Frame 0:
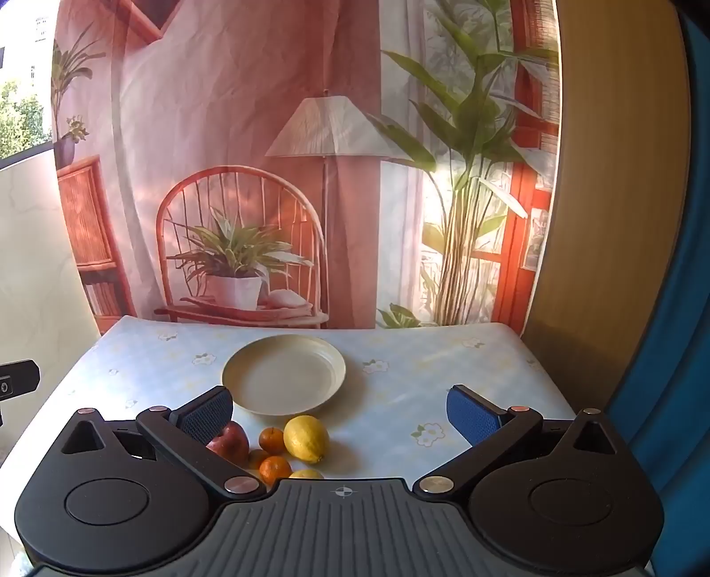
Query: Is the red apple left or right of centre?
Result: left
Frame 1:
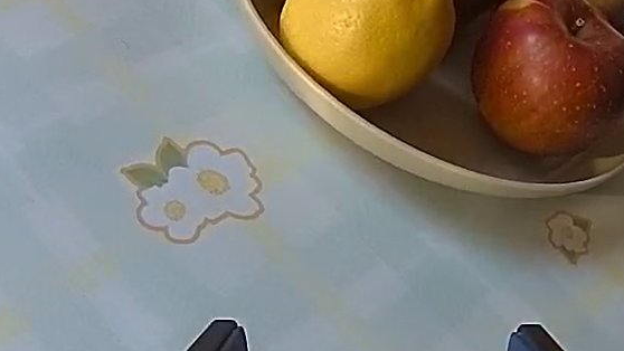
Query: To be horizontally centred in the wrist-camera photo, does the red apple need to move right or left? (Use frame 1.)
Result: left
